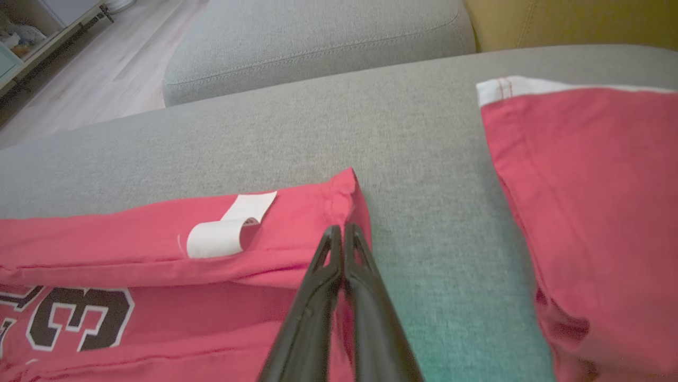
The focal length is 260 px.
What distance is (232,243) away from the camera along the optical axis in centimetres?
11.5

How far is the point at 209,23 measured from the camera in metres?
0.487

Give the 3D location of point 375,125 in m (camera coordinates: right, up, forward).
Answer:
(0.029, 0.069, 0.208)

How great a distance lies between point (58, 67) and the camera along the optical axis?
6.057ft

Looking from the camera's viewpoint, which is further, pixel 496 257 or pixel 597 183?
pixel 496 257

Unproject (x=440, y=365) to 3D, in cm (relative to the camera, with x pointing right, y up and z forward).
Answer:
(4.6, -6.9, 11.6)

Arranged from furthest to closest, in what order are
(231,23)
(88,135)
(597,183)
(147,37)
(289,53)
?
(147,37) → (231,23) → (289,53) → (88,135) → (597,183)

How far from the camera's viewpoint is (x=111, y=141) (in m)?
0.285

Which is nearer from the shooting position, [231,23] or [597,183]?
[597,183]

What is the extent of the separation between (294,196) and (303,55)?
335 mm

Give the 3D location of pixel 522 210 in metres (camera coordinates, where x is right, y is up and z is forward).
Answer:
(0.079, 0.001, 0.111)

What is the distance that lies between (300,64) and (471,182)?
1.144ft

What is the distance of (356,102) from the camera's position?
0.234m

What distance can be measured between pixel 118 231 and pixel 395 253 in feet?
0.525

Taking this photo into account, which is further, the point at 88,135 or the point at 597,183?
the point at 88,135

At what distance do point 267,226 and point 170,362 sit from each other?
0.273 ft

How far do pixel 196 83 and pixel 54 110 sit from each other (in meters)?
1.731

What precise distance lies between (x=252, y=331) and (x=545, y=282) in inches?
5.09

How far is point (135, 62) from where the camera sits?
58.73 inches

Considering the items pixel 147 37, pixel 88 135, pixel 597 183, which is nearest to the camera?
pixel 597 183

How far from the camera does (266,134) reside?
0.746ft

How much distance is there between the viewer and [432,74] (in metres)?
0.247

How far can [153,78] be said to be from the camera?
130.2cm
